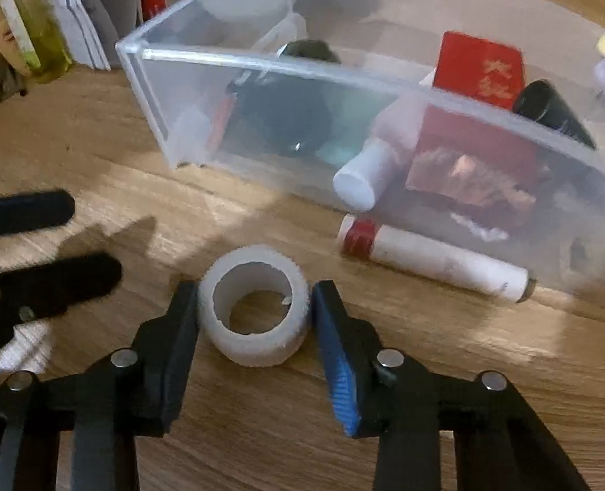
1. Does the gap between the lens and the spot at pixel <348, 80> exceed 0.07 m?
yep
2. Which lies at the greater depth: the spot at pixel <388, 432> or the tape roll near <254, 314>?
the tape roll near <254, 314>
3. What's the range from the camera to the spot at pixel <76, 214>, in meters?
about 0.169 m
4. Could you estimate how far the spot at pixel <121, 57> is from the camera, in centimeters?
about 12.1 cm
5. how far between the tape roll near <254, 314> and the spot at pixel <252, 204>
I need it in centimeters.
about 5.6 cm
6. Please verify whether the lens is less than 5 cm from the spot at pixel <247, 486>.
nope
